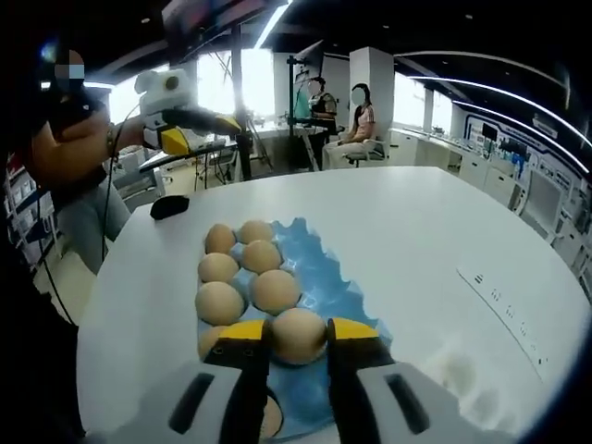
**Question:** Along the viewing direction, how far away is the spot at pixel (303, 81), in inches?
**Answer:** 51.3

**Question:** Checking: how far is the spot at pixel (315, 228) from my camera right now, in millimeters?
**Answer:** 308

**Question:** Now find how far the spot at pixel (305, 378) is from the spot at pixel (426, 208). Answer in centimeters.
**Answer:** 41.4

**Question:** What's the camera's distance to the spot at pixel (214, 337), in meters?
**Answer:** 0.106

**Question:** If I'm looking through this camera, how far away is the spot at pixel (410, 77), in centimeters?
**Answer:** 367.7

